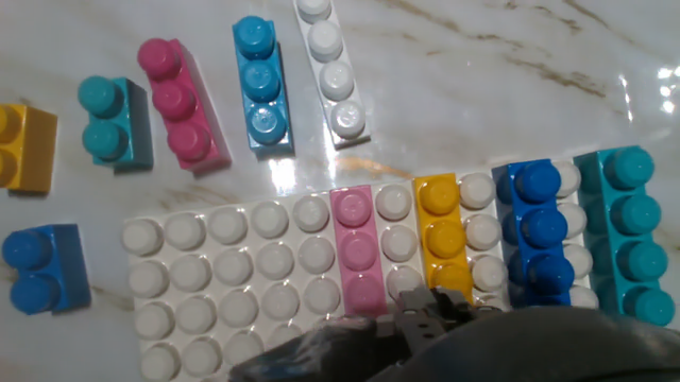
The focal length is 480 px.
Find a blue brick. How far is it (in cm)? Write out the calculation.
Location: (40, 248)
Endpoints: (37, 227), (53, 311)
Size in pixels = √((53 - 37)² + (311 - 227)²) = 86 px
Real size ≈ 6.3 cm
Depth = focal length × real size / size in pixels = 480 × 6.3 / 86 = 35.2 cm
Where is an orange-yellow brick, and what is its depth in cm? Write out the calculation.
Location: (27, 123)
Endpoints: (23, 190), (29, 107)
Size in pixels = √((29 - 23)² + (190 - 107)²) = 83 px
Real size ≈ 6.3 cm
Depth = focal length × real size / size in pixels = 480 × 6.3 / 83 = 36.4 cm
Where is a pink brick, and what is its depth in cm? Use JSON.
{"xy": [181, 99], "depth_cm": 34.3}
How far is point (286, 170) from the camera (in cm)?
39.9
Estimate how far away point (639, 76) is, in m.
0.407
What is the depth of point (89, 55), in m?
0.398
